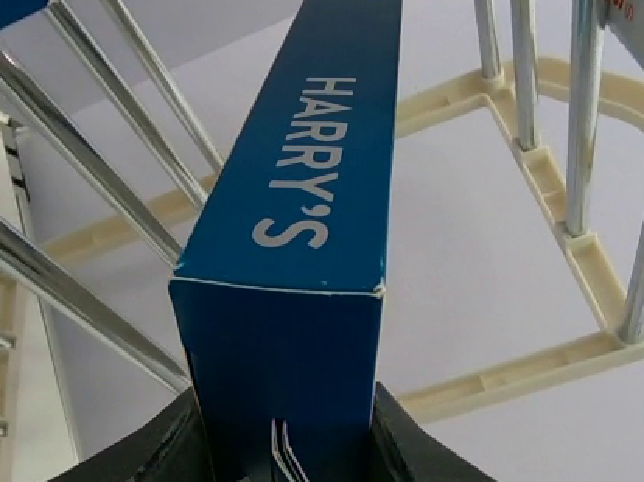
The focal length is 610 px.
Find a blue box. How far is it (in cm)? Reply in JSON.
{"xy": [302, 204], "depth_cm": 10.2}
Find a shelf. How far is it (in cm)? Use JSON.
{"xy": [551, 363], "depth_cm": 25.8}
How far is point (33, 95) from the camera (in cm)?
17.4
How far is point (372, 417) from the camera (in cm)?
11.5
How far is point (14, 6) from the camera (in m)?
0.12
